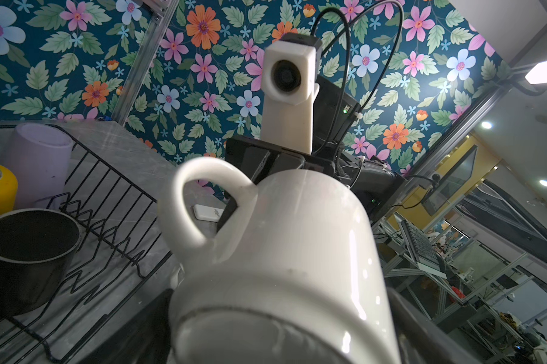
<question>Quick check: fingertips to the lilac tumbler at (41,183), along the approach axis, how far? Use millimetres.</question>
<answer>231 millimetres.</answer>
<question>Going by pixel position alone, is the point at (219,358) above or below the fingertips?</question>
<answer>Below.</answer>
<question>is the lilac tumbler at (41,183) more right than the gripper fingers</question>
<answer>No.</answer>
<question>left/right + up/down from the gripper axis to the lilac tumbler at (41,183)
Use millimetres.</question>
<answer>Left by 373 millimetres, down by 55 millimetres.</answer>
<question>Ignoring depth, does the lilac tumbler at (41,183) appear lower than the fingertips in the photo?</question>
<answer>No.</answer>
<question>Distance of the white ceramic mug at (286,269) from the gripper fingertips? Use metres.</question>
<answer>0.042 metres.</answer>
